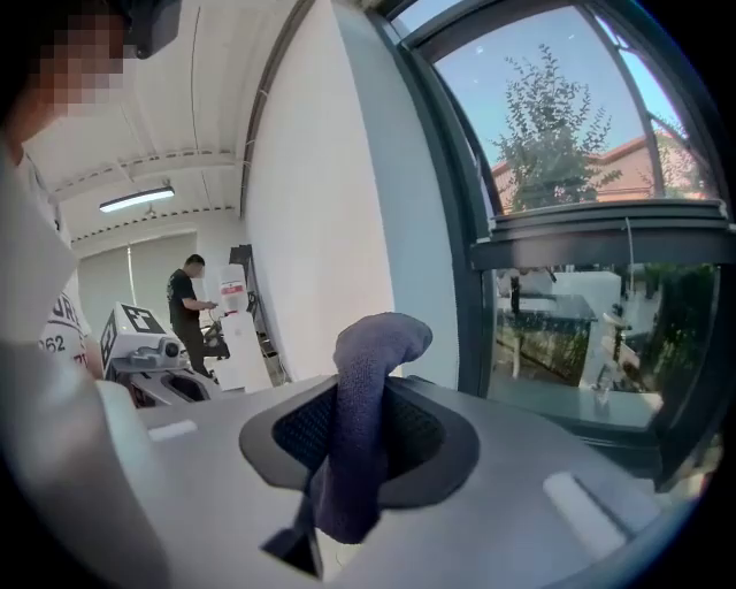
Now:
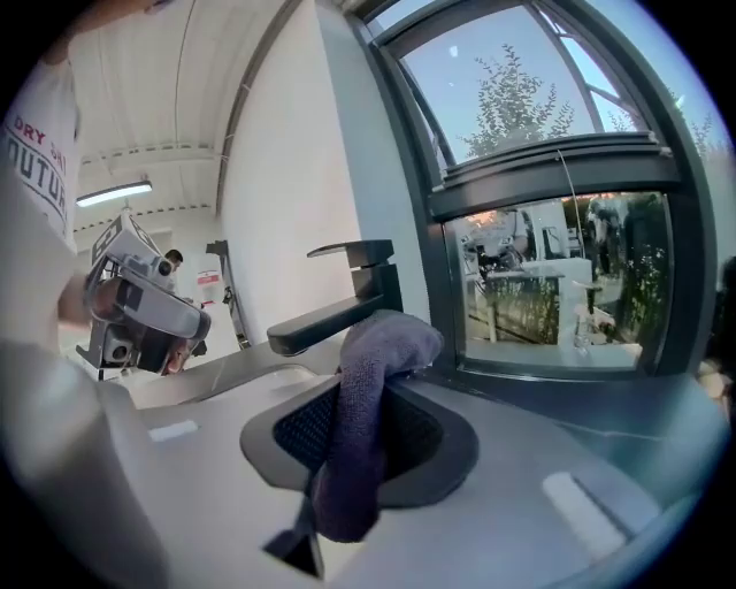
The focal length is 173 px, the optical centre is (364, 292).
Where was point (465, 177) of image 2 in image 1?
[515, 233]
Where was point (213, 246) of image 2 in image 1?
[237, 251]
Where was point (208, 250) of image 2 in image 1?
[232, 257]
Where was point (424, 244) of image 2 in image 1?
[461, 304]
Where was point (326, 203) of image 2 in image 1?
[357, 269]
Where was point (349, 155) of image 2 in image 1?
[386, 221]
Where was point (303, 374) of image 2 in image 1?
hidden
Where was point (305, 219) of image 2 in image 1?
[332, 272]
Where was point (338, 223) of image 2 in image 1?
[372, 300]
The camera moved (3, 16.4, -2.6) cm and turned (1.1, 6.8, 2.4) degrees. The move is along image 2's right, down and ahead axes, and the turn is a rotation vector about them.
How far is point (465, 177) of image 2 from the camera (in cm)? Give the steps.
Match in image 1: (515, 233)
Lens distortion: too large to triangulate
Estimated depth ≈ 37.7 cm
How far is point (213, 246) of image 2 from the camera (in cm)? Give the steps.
Match in image 1: (237, 251)
Lens distortion: too large to triangulate
Estimated depth ≈ 211.5 cm
